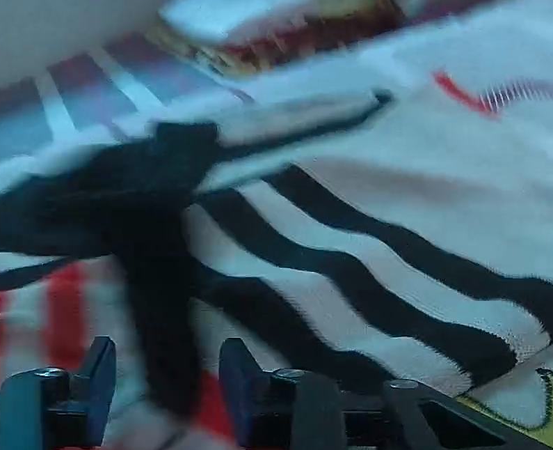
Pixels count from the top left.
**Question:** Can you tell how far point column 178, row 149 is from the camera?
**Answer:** approximately 33 cm

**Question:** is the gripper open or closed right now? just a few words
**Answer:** open, jaws apart

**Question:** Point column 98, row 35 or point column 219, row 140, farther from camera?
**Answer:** point column 98, row 35

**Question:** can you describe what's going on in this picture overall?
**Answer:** a gripper's dark jaws poke in at the bottom, over some fabric laid out on a surface. there's a pale knitted piece of cloth, a blurry dark shape on the left, and more patterned fabric in the background. the whole shot is a bit dim and blurry.

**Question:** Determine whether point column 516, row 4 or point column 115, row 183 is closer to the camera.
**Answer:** point column 115, row 183

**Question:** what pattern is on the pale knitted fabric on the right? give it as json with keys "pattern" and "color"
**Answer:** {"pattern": "wavy stripes", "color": "black"}

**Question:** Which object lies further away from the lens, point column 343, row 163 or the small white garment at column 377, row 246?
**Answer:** point column 343, row 163

